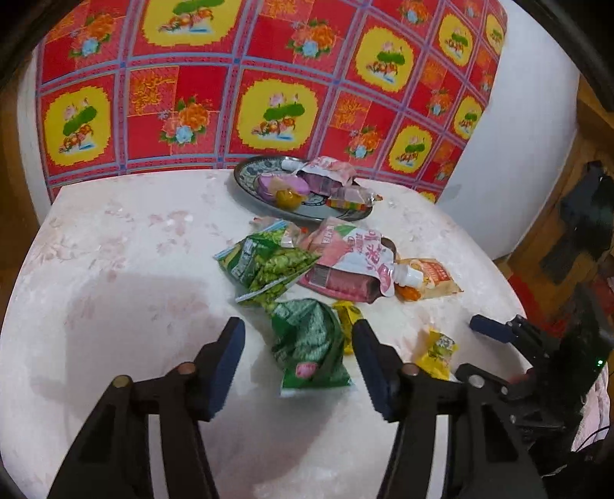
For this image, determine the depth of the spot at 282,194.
22.7 cm
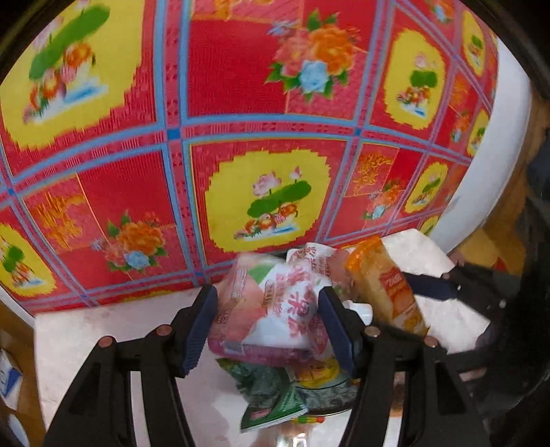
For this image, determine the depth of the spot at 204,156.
12.9 cm
